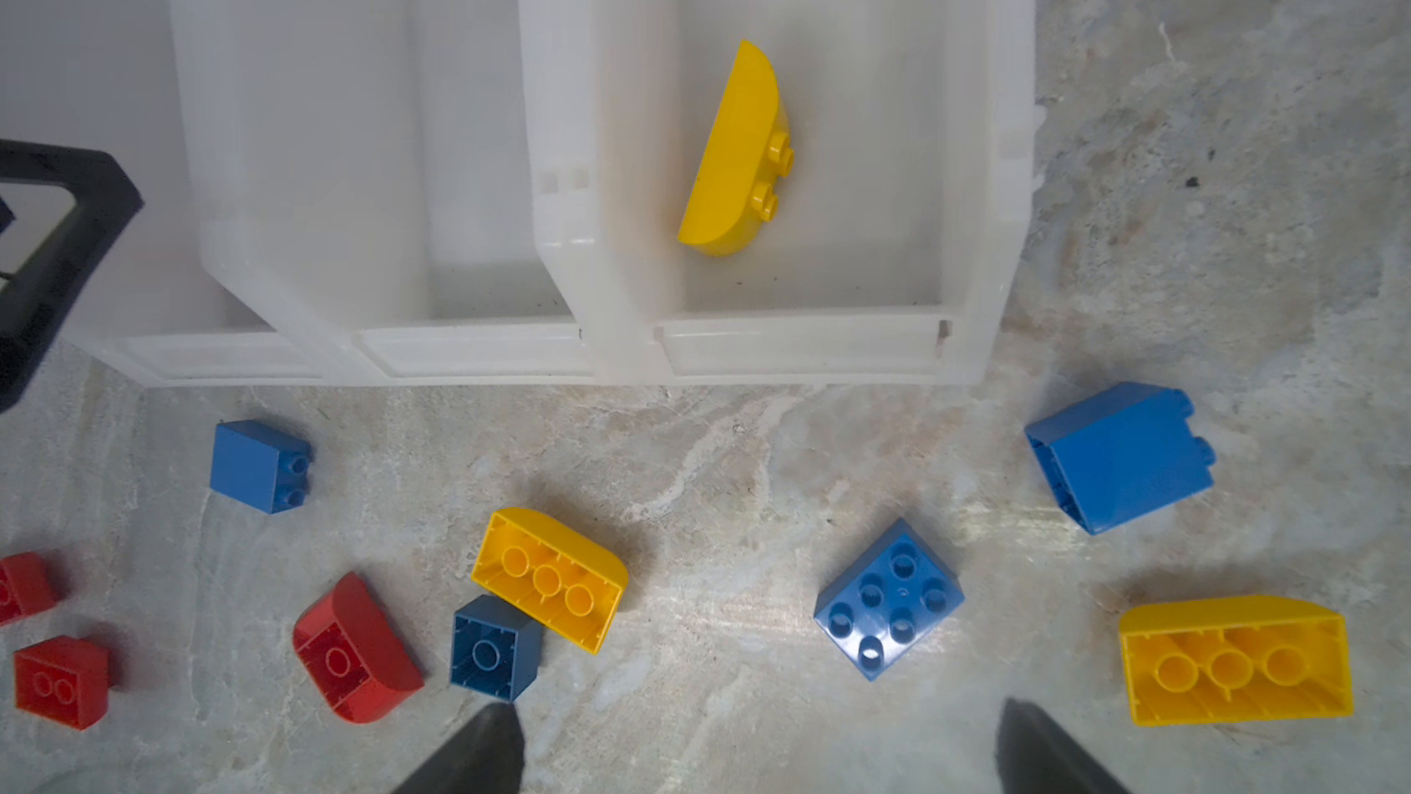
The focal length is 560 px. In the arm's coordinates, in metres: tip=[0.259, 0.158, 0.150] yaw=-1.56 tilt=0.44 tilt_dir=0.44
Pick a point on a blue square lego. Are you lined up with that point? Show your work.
Blue square lego: pixel (890, 598)
Going straight down, the gripper lands at: (842, 522)
Gap right in the image ≈ 0.019 m
Gap up in the image ≈ -0.021 m
Image right, in the arm's axes = (cos(yaw), sin(yaw)) = (cos(-1.56), sin(-1.56)) = (0.011, -1.000)
Image up, in the arm's axes = (-sin(yaw), cos(yaw)) = (1.000, 0.011)
Move = gap right × image right + gap up × image up = 0.019 × (0.011, -1.000) + (-0.021) × (1.000, 0.011) = (-0.021, -0.019) m
New position = tip + move = (0.259, 0.158) + (-0.021, -0.019) = (0.238, 0.139) m
Distance to move = √((-0.021)² + (-0.019)²) = 0.028 m
Lined up (within 0.02 m)? 0.028 ≥ 0.02, so no
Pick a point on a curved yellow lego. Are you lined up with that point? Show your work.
Curved yellow lego: pixel (738, 156)
Going straight down, the gripper lands at: (842, 522)
Gap right in the image ≈ -0.033 m
Gap up in the image ≈ 0.124 m
Image right, in the arm's axes = (cos(yaw), sin(yaw)) = (cos(-1.56), sin(-1.56)) = (0.011, -1.000)
Image up, in the arm's axes = (-sin(yaw), cos(yaw)) = (1.000, 0.011)
Move = gap right × image right + gap up × image up = -0.033 × (0.011, -1.000) + 0.124 × (1.000, 0.011) = (0.124, 0.034) m
New position = tip + move = (0.259, 0.158) + (0.124, 0.034) = (0.383, 0.192) m
Distance to move = √(0.124² + 0.034²) = 0.129 m
Lined up (within 0.02 m)? 0.129 ≥ 0.02, so no
